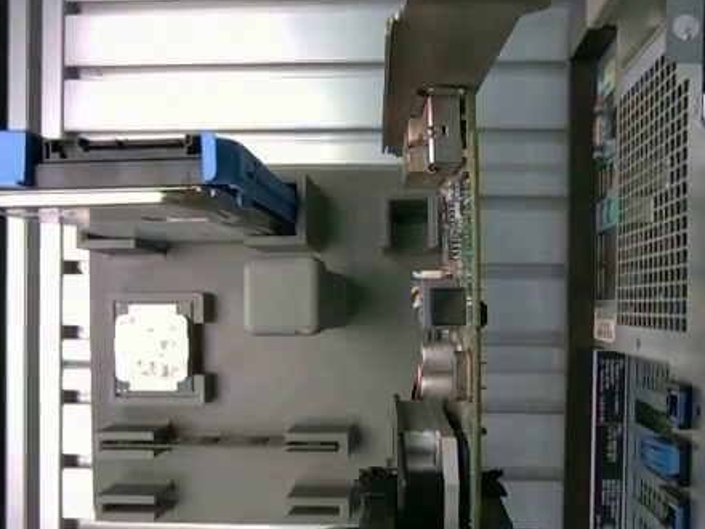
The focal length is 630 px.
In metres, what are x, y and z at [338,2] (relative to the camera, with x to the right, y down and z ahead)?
(-0.007, -0.155, 0.387)

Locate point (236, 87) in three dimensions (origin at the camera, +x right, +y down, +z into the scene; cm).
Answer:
(-6.9, -10.6, 39.3)

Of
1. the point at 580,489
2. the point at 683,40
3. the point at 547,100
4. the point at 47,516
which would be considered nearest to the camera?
the point at 683,40

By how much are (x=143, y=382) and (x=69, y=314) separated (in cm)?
7.1

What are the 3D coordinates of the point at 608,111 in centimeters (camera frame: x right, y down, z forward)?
(13.4, -8.0, 32.6)

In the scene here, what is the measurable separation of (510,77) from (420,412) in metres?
0.278

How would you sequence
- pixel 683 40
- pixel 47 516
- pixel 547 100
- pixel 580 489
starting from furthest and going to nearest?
pixel 47 516 → pixel 547 100 → pixel 580 489 → pixel 683 40

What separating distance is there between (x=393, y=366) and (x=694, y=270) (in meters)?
0.188

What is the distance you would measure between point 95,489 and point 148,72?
10.02 inches

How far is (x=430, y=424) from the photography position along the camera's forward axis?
5.35 inches

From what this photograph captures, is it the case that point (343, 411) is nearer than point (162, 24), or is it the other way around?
point (343, 411)

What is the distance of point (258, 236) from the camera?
34.0cm

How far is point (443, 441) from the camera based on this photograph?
0.126 m

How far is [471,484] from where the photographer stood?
4.82 inches

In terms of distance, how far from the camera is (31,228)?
0.402 m

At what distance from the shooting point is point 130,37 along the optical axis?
0.403 meters

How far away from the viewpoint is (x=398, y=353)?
14.30 inches

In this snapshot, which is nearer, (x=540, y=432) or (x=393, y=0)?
(x=540, y=432)

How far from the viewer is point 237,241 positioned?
378 millimetres

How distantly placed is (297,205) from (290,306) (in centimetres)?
11.6

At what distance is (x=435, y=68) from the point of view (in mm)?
135

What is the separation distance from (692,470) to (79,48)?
1.322 ft
